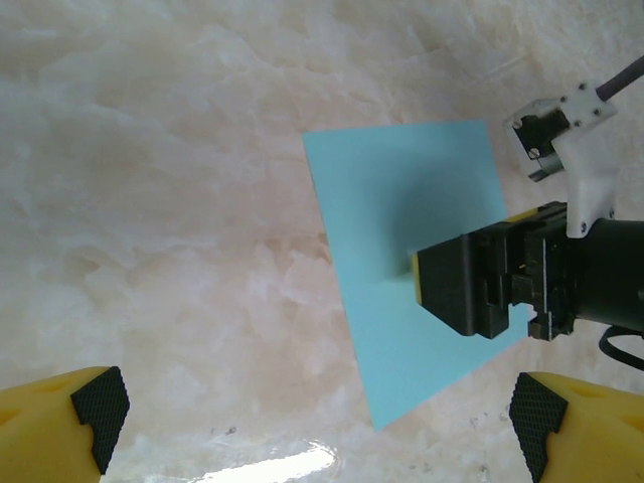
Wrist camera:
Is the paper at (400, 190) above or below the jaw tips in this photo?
In the photo, the paper at (400, 190) is above the jaw tips.

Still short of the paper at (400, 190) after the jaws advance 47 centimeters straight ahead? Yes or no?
no

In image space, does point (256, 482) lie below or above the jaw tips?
In the shot, point (256, 482) is below the jaw tips.

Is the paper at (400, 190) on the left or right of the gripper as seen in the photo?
Pretty sure it's right.

